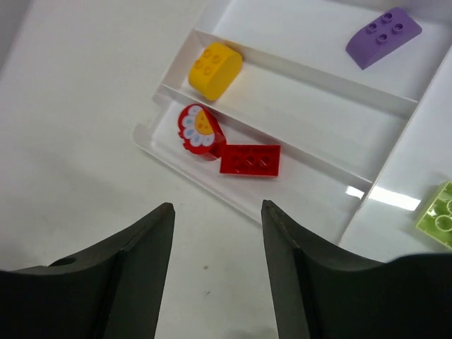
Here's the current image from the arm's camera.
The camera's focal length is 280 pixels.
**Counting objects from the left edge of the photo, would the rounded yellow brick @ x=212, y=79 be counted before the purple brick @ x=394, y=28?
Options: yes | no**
yes

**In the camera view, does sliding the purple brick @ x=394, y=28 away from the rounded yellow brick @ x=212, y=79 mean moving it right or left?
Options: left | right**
right

